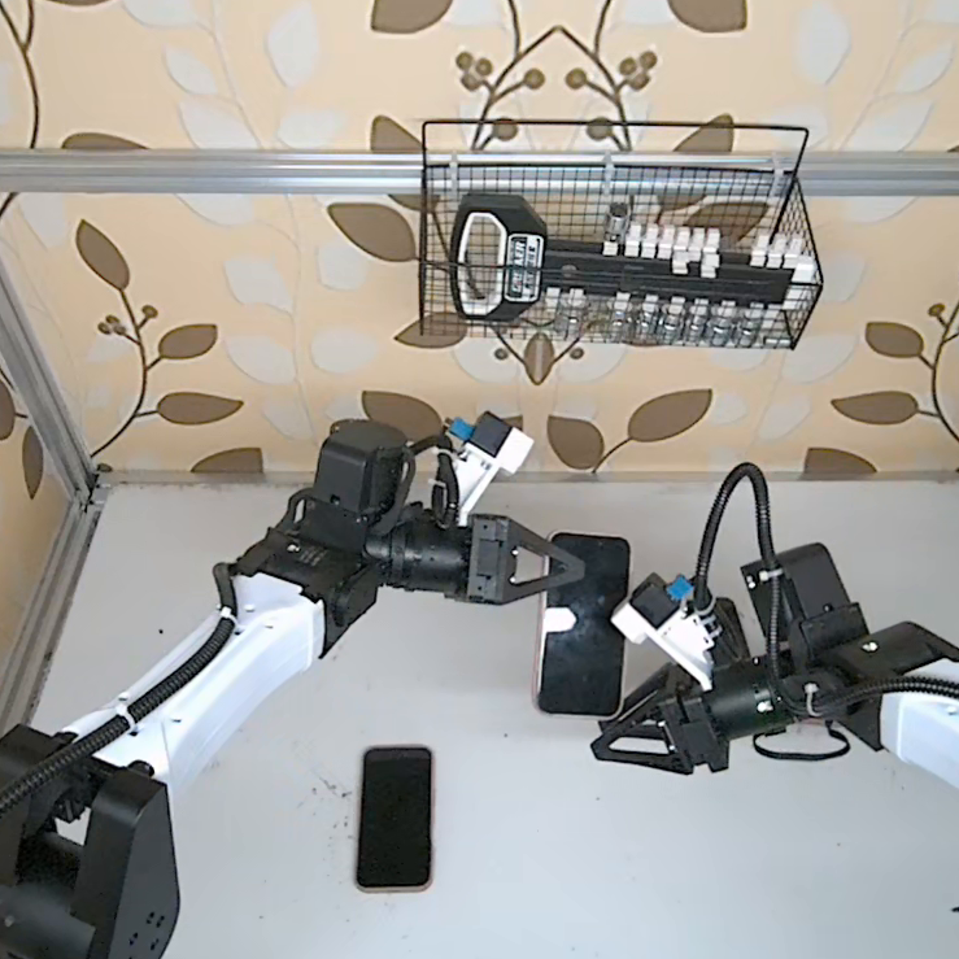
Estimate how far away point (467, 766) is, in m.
0.97
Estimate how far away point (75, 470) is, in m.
1.23
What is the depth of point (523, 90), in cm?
88.7
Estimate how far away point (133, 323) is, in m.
1.09
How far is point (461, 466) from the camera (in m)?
0.74
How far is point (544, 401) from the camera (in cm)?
117.2
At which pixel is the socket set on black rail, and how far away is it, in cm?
(623, 286), 87.8 cm
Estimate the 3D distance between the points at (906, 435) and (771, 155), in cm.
44.7
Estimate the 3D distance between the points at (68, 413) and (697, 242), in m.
0.80
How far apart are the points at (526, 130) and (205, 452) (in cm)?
57.6
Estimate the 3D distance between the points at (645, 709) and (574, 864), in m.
0.25
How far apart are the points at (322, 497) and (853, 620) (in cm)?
38.9
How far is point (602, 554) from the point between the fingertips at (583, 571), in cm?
2.2
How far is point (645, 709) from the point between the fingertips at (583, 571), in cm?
11.7
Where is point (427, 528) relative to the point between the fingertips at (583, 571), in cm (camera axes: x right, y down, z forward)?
-12.1, -3.2, -3.8
